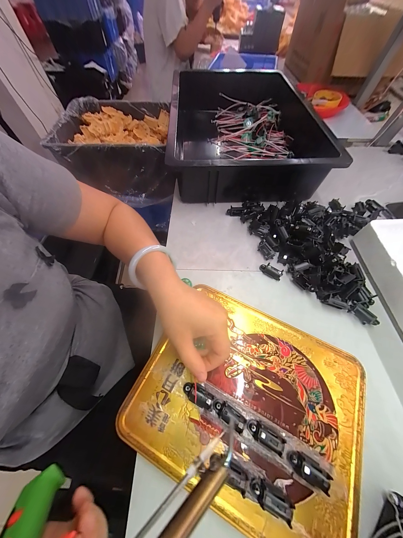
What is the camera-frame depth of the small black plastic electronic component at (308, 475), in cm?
16.6
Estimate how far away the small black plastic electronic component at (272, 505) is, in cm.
15.8
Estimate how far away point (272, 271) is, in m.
0.279
